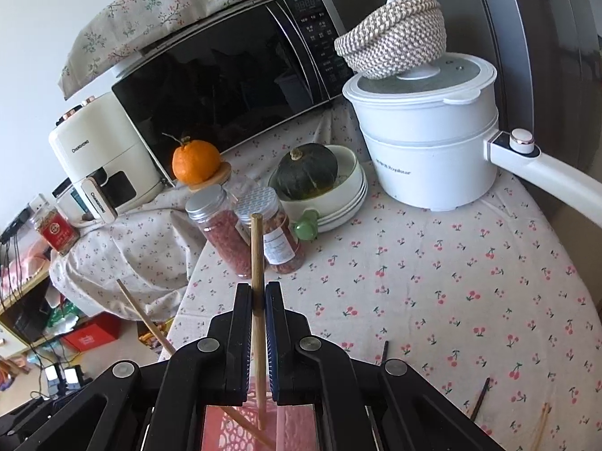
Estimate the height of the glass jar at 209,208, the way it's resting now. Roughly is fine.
Its top is 15 cm up.

